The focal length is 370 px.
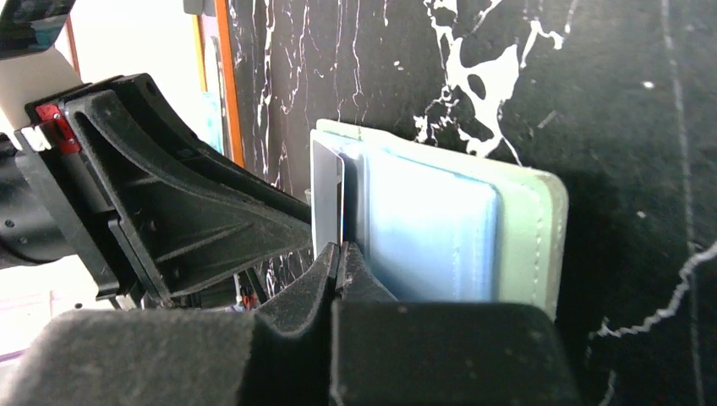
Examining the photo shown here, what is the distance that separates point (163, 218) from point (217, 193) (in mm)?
30

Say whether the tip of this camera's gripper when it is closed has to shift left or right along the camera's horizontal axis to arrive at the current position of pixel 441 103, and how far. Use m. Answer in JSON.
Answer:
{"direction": "right", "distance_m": 0.035}

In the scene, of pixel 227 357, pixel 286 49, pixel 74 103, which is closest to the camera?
pixel 227 357

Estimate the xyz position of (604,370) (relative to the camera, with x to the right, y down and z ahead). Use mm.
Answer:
(57, 38, 84)

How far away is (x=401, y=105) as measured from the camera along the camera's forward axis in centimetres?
14.1

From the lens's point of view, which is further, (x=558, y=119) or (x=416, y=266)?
(x=416, y=266)

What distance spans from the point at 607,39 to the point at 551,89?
15 mm

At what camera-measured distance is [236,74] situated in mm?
390

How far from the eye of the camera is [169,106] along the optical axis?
199 millimetres

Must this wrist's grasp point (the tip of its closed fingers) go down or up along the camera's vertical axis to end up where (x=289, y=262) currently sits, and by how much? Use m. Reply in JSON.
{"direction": "down", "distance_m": 0.029}

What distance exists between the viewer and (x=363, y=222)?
143 millimetres

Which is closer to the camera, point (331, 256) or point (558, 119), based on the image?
point (558, 119)

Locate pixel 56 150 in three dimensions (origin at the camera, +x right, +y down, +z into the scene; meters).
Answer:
(-0.126, -0.024, 0.151)

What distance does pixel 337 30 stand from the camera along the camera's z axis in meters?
0.18

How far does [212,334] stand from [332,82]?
17.5 centimetres

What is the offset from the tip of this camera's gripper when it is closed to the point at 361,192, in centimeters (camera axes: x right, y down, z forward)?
(0.9, -2.3, -0.6)

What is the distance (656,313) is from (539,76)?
0.06 meters

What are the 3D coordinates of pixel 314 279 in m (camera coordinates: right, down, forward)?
(-0.012, 0.020, 0.100)

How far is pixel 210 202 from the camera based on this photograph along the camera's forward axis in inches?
6.98

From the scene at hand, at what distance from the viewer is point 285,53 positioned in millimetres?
248

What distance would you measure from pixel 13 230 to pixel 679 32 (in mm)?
237

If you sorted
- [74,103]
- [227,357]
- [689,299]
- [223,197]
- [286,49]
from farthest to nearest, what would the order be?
1. [286,49]
2. [223,197]
3. [74,103]
4. [689,299]
5. [227,357]

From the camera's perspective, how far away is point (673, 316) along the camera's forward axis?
71 millimetres

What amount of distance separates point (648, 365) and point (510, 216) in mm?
42

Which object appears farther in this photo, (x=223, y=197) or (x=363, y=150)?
(x=223, y=197)

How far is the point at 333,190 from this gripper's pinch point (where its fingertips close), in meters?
0.03

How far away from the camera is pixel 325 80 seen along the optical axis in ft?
0.64
